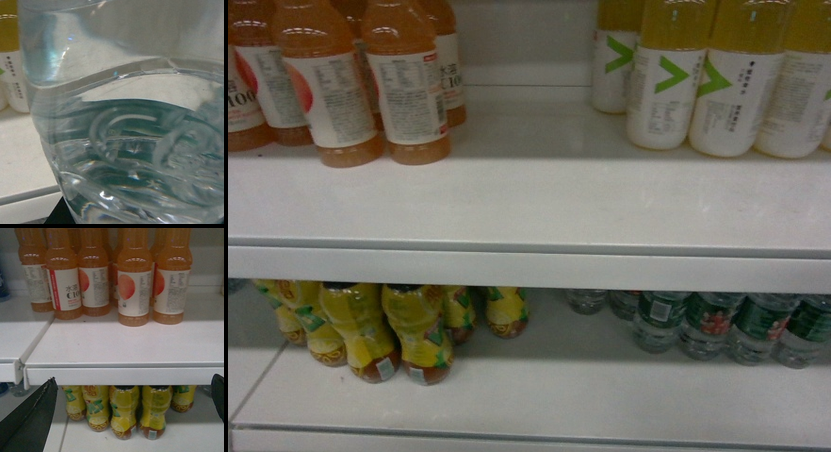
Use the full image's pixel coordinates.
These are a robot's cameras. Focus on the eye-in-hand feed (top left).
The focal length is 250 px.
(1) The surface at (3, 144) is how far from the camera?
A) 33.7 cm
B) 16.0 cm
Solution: A
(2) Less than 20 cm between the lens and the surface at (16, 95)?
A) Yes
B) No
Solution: B
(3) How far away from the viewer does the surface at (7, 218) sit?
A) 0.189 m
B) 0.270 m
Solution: B
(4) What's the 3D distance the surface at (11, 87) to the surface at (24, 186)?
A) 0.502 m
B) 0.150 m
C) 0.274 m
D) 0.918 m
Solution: B
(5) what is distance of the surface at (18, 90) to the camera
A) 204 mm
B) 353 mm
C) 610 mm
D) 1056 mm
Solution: B
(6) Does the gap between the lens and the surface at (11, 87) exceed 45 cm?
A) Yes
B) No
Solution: B
